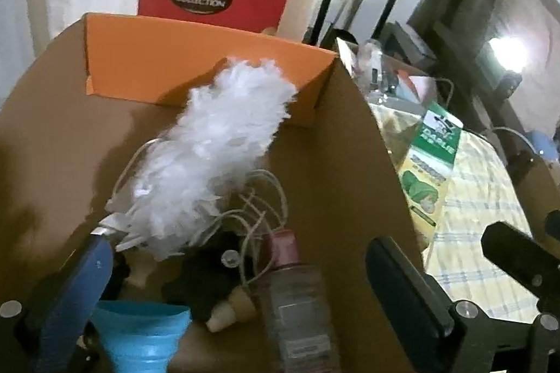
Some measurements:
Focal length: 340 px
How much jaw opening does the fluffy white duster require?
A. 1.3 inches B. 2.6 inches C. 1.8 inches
B. 2.6 inches
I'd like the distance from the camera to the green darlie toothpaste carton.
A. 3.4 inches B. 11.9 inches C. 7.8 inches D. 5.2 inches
B. 11.9 inches
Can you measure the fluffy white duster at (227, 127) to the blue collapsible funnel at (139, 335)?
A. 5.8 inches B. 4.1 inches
A. 5.8 inches
